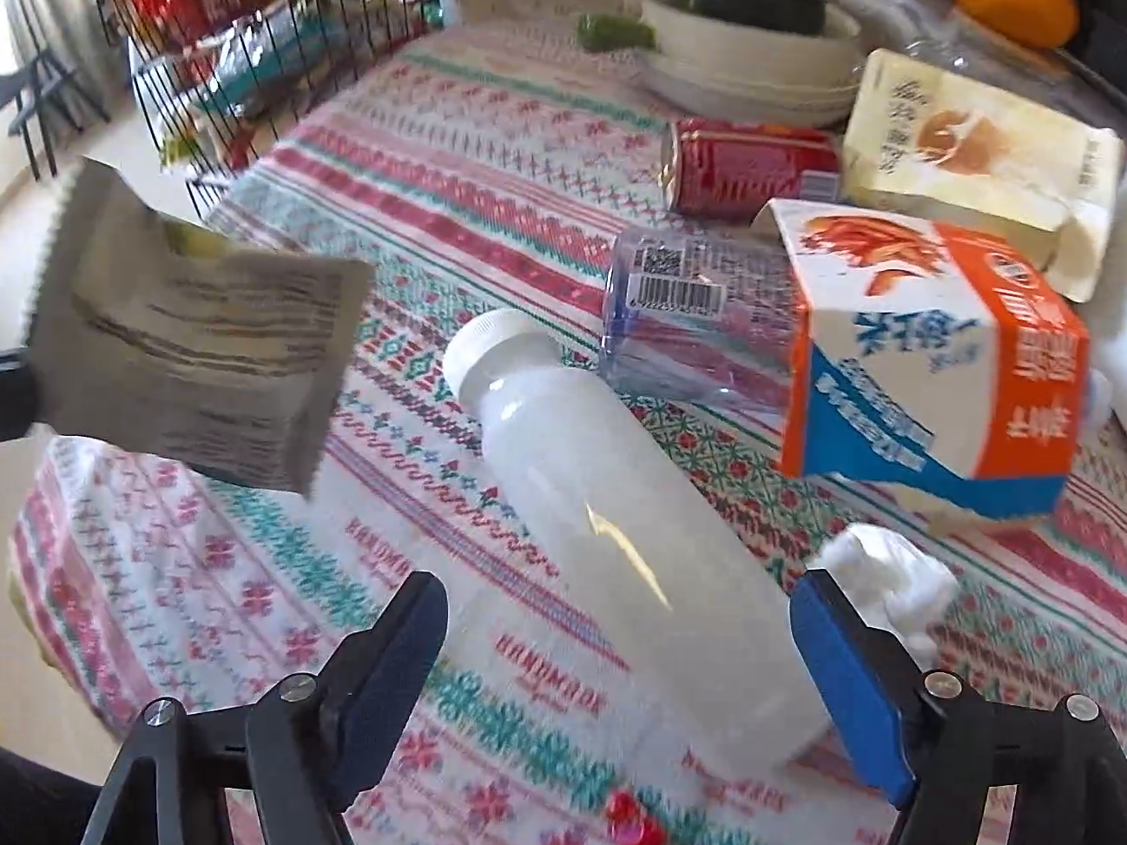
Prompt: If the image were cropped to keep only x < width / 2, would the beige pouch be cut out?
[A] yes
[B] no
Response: A

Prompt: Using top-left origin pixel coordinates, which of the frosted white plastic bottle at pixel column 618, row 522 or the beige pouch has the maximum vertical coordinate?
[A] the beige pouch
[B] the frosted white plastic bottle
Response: B

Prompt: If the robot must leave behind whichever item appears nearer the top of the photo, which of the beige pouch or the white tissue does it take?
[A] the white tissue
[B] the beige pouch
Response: A

